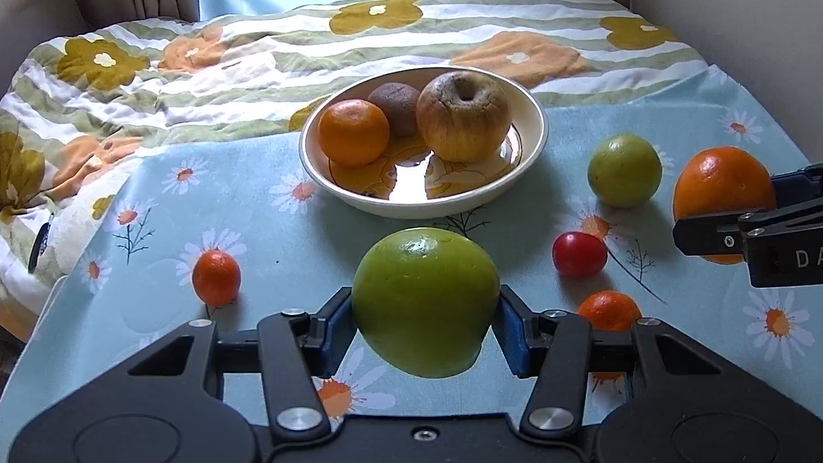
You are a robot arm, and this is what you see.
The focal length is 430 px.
Estimate the brown wrinkled apple seen at (x=462, y=108)'s real width, not how big it looks in the image. Tell me briefly.
Answer: roughly 71 mm
Can you estimate how wide the green apple seen at (x=424, y=287) actually is? Answer in a sentence.
Answer: My estimate is 45 mm.
Determine whether the red cherry tomato or the green apple seen at (x=424, y=287) is closer to the camera. Answer in a sentence.
Answer: That would be the green apple.
From the red cherry tomato seen at (x=579, y=256), how far is the brown wrinkled apple seen at (x=462, y=108)? Tell me briefly.
Answer: 130 mm
